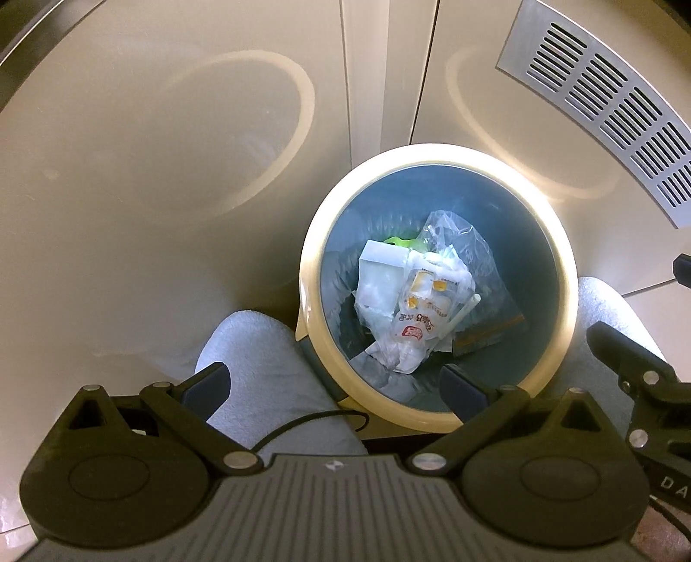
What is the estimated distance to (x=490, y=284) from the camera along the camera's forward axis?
415 mm

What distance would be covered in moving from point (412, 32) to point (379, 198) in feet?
0.599

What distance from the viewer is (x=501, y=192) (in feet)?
1.030

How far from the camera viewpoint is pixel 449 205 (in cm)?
39.6

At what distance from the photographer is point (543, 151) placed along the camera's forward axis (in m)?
0.250

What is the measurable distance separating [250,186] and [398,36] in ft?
0.659

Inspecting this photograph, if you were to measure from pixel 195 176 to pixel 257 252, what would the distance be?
0.420 feet

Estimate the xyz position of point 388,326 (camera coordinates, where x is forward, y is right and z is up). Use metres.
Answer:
(0.471, 0.075, -0.057)

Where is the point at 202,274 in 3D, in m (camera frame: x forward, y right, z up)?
(0.225, -0.101, 0.010)

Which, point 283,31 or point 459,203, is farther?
point 459,203

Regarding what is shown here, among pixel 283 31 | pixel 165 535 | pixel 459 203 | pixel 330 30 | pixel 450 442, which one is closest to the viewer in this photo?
pixel 165 535

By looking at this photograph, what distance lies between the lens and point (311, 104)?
21.6 centimetres

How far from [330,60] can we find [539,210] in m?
0.254

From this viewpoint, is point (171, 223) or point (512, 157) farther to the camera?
point (512, 157)

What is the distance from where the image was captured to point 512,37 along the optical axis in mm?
161

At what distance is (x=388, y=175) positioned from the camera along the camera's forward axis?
29.9 centimetres

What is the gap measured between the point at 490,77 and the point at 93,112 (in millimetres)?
289

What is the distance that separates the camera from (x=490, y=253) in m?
0.394

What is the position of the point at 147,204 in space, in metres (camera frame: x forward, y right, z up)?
(0.140, -0.098, 0.043)

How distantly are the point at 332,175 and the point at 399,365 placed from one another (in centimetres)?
27.8

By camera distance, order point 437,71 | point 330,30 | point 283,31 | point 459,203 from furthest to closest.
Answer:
point 459,203 > point 437,71 > point 330,30 > point 283,31

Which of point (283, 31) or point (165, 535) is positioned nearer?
point (165, 535)

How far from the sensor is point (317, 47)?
173mm
